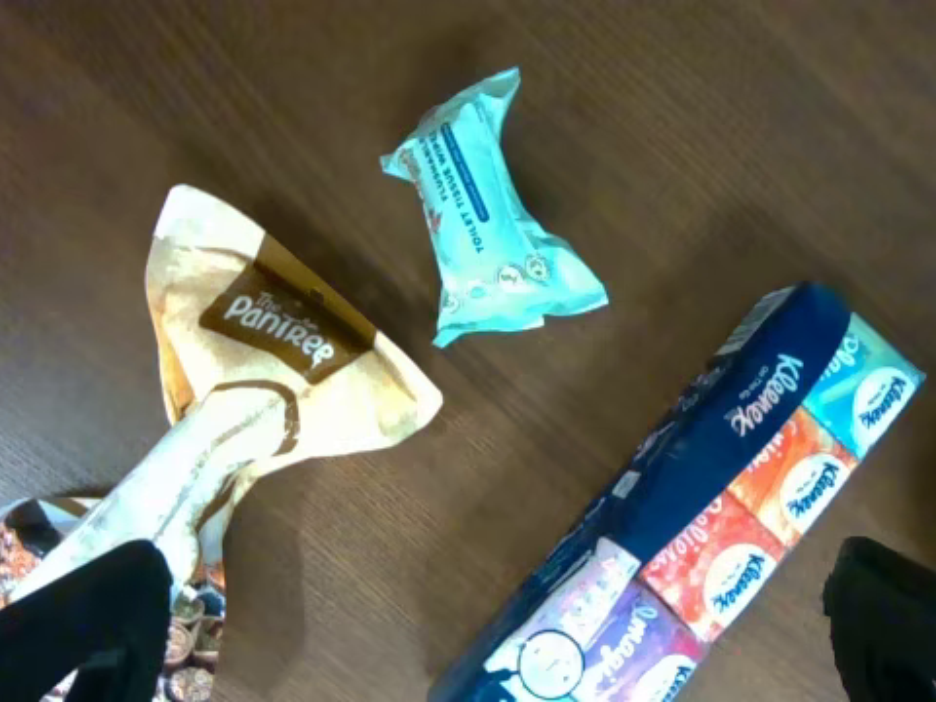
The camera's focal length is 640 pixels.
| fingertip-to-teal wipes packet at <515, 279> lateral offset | Left 0.3 cm |
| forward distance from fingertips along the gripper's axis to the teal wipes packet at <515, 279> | 19.9 cm |
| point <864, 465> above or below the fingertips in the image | Above |
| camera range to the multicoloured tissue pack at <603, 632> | 25.9 cm |
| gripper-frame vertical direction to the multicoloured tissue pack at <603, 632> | Down |
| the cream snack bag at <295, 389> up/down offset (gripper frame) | Down 6.1 cm |
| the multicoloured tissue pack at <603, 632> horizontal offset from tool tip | Right 3.3 cm |
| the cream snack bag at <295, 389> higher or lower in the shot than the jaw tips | Higher |
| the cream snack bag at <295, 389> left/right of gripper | Left |
